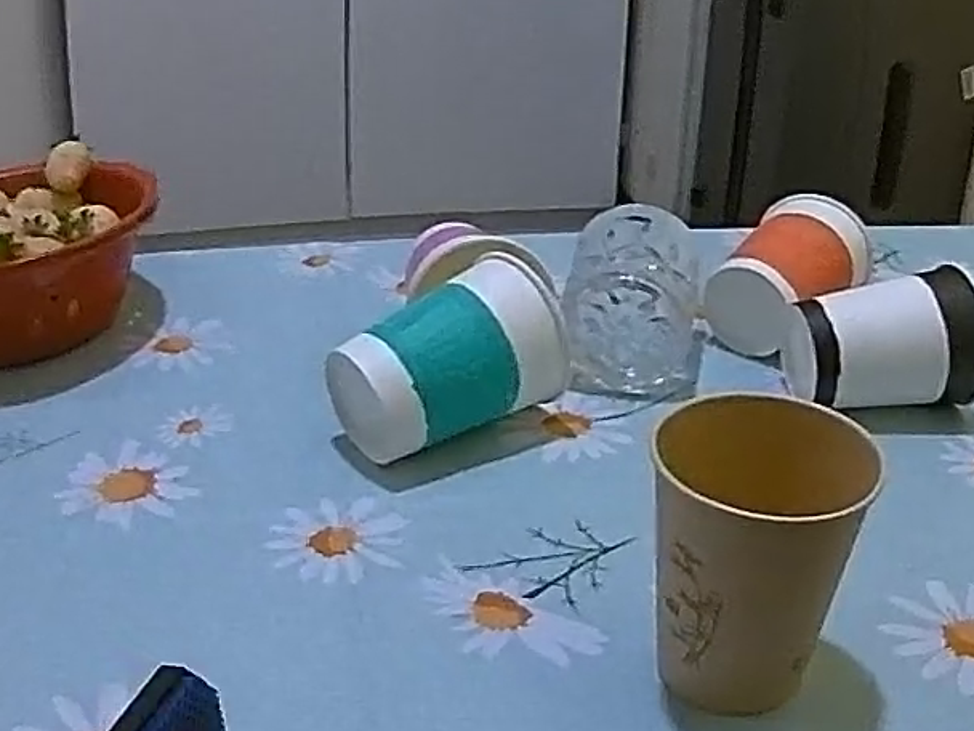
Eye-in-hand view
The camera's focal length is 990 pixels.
Would a hand coming straight in from the left edge of the frame pass the teal-banded cup seen at (471, 351)'s horizontal position before reaching the orange cup seen at (809, 244)'s? Answer: Yes.
Which wording, farther from or closer to, turns 'the orange cup seen at (809, 244) is ___ the lens than the paper cup seen at (764, 481)' into a correct statement? Answer: Farther from.
To move the paper cup seen at (764, 481) onto the spot of the teal-banded cup seen at (471, 351) by the shortest path, which way does it go in the image, left or right? Answer: Left.
Scanning sideways across the image, starting from which edge, left or right, would the paper cup seen at (764, 481) turn up sooner? Answer: Right.
